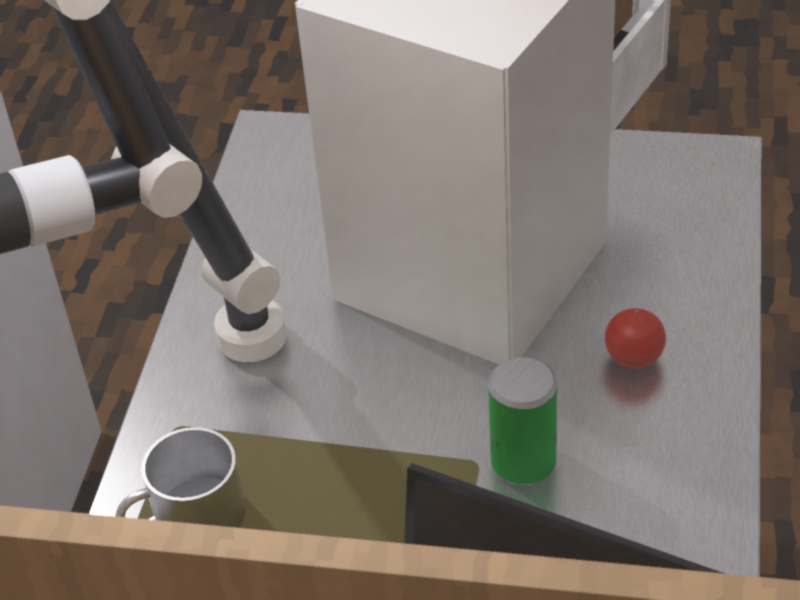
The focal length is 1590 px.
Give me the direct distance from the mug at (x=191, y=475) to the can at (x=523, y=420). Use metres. My estimate is 0.35 metres.
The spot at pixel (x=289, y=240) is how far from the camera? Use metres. Estimated at 1.86 metres.
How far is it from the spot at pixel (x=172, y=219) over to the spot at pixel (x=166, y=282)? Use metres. Looks like 0.17 metres.
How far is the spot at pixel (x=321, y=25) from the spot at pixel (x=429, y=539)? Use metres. 0.49 metres
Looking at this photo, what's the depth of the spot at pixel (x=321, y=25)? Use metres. I'd say 1.51 metres.
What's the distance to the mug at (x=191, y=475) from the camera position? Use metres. Around 1.60 metres.
